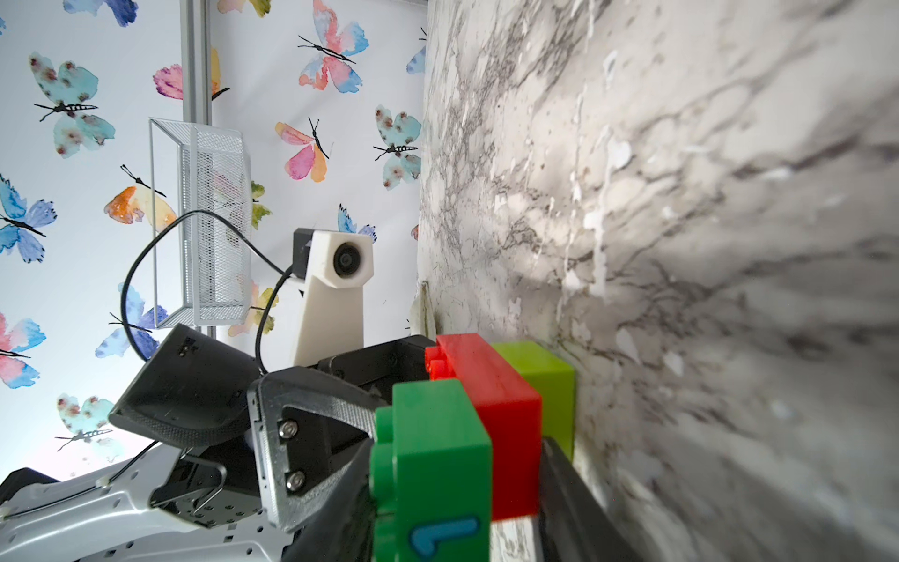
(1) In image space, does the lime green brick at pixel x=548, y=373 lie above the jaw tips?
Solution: yes
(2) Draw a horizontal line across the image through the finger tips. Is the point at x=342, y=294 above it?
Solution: yes
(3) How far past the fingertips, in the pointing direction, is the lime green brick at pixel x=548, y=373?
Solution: 1.4 cm
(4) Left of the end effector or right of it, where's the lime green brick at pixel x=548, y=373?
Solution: right
